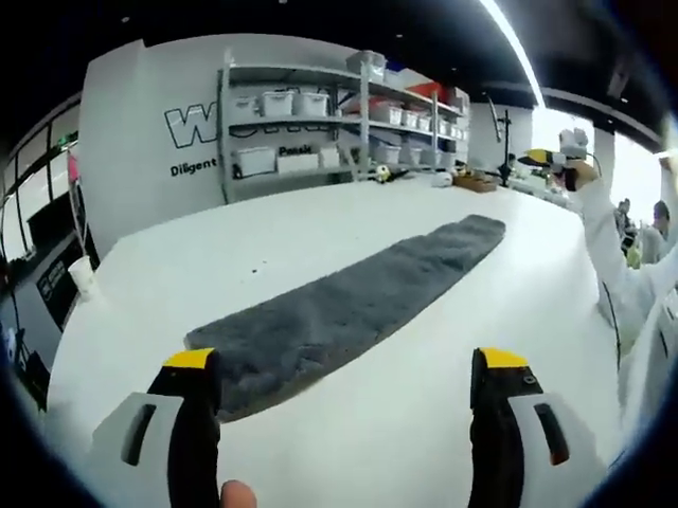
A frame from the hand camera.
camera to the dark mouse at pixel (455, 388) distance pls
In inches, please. No dark mouse in view, so I can't say.
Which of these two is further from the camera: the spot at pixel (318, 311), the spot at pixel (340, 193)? the spot at pixel (340, 193)
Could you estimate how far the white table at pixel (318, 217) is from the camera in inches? 24.6 inches
